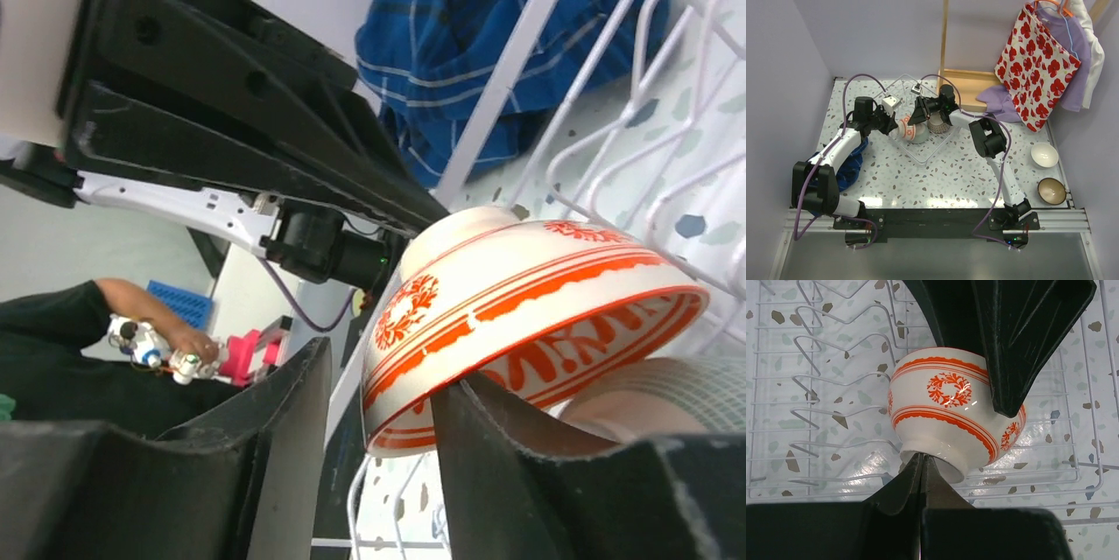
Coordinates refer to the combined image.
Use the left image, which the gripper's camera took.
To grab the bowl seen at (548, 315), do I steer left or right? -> right
